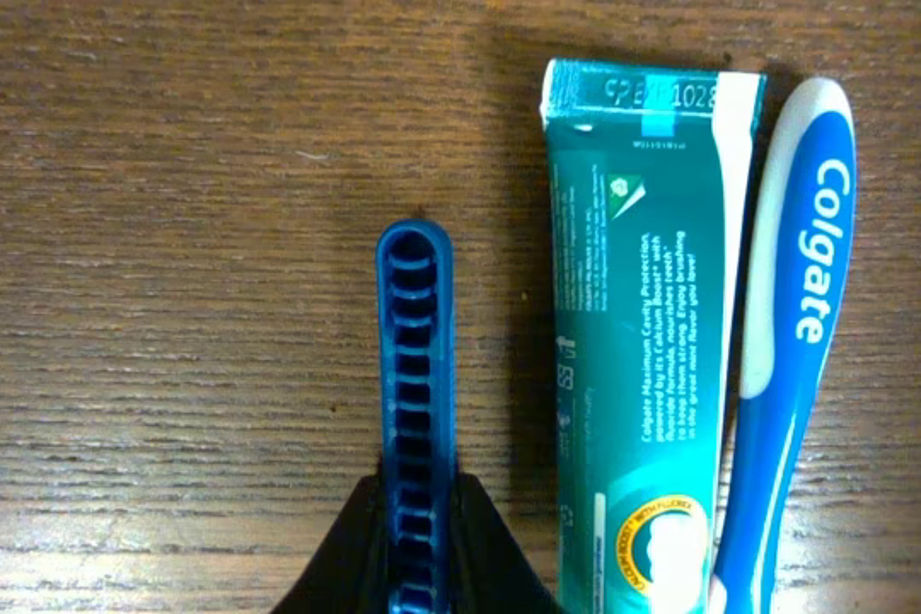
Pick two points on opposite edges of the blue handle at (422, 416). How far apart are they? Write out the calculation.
Physical size: about 1.2 cm
Endpoints: (383, 418), (455, 416)
Apparent size = sqrt((455 - 383)^2 + (418 - 416)^2) = 72 px
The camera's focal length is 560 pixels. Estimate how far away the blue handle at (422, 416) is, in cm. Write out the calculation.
Depth = focal length * physical size / apparent size = 560 * 1.2 / 72 = 9.3 cm
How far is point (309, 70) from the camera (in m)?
0.087
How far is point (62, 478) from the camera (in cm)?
9.9
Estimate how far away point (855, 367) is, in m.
0.094
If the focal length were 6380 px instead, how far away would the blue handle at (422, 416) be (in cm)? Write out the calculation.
Depth = focal length * physical size / apparent size = 6380 * 1.2 / 72 = 106.3 cm
